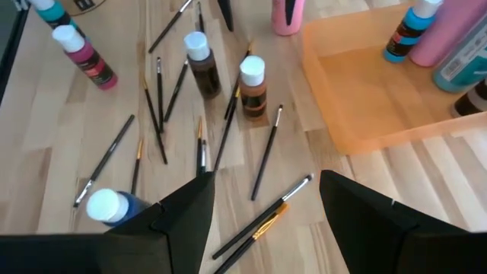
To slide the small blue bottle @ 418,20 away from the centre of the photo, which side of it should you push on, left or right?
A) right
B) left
B
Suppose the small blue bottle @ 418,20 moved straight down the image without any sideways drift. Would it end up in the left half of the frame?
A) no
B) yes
A
